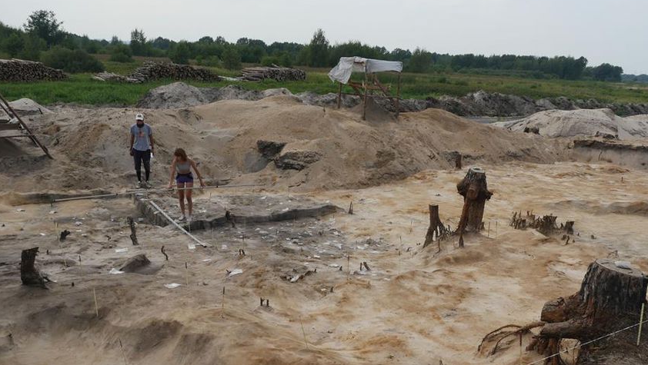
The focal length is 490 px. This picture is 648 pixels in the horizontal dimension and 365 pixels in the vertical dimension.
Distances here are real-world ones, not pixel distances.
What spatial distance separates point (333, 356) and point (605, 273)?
204 centimetres

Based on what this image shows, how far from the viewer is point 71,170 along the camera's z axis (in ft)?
35.1

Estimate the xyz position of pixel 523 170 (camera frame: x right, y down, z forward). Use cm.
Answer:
(597, -35, 1471)

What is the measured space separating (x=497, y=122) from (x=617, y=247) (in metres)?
17.5

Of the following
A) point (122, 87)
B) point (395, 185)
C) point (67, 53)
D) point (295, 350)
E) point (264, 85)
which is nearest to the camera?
point (295, 350)

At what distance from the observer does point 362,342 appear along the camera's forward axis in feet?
14.1

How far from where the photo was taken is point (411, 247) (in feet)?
24.2

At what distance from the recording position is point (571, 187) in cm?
1250

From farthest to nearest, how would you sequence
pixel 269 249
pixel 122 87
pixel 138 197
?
pixel 122 87 → pixel 138 197 → pixel 269 249

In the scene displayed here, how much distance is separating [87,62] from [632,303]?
3621 cm

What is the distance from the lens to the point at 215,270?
5.85 m

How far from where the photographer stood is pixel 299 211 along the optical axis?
28.8 feet

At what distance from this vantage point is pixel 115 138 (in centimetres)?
1188

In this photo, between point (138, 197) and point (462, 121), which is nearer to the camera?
point (138, 197)

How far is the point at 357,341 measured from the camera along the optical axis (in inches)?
171

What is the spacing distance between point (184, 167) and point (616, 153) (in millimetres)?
14505

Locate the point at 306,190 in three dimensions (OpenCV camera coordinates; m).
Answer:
(-0.39, 0.17, 11.07)

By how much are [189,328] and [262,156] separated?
874 cm

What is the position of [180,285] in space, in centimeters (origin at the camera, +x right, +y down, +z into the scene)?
(-150, 108, 519)

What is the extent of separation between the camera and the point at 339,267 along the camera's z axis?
6.35 m

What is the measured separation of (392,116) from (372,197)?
18.9 ft

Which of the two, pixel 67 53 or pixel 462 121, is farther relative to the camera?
pixel 67 53

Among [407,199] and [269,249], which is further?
[407,199]
